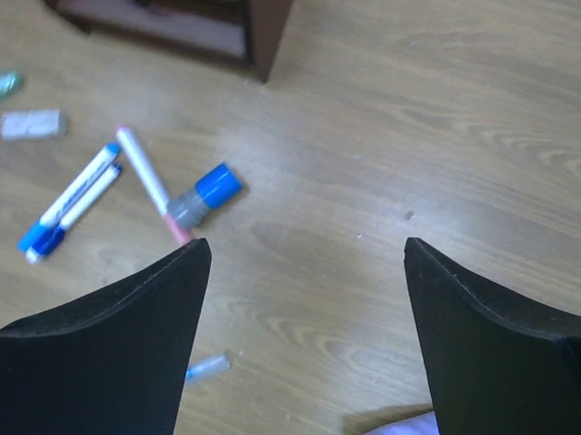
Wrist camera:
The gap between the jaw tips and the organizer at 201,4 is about 26.0 cm.
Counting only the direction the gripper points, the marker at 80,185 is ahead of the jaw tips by 15.1 cm.
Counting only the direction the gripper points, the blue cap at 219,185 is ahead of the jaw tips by 13.4 cm.
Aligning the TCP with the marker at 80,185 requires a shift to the left.
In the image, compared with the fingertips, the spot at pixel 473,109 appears higher.
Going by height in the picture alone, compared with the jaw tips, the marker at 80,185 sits higher.
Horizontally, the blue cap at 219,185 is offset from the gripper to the left.
